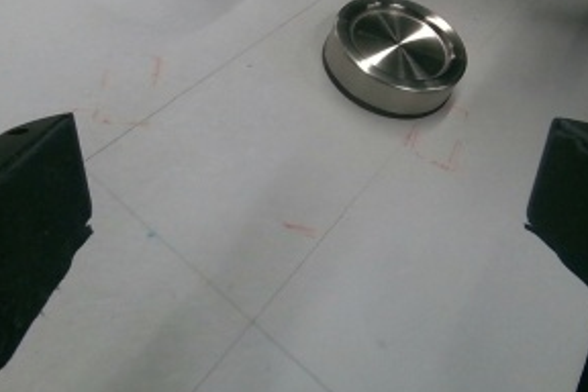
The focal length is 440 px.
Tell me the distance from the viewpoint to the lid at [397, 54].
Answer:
The depth is 21.9cm.
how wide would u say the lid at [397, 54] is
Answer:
Looks like 6.6cm.
